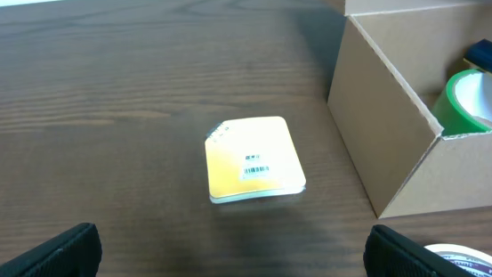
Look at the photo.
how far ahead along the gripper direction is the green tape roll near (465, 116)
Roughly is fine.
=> About 13 centimetres
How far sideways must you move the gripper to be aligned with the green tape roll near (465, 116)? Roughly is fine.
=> Right by 18 centimetres
